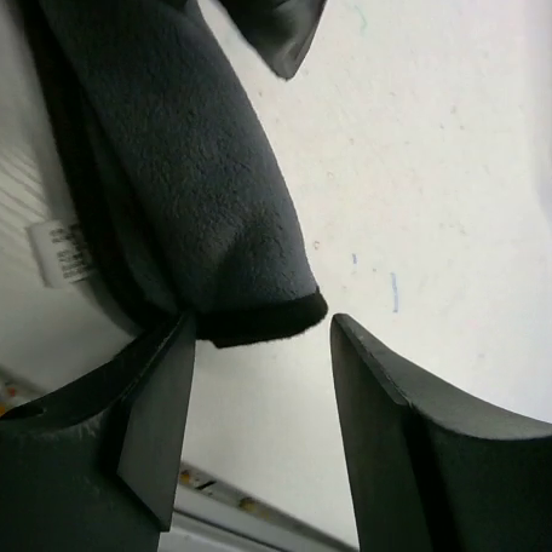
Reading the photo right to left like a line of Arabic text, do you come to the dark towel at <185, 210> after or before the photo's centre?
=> after
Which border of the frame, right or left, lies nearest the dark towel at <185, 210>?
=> left
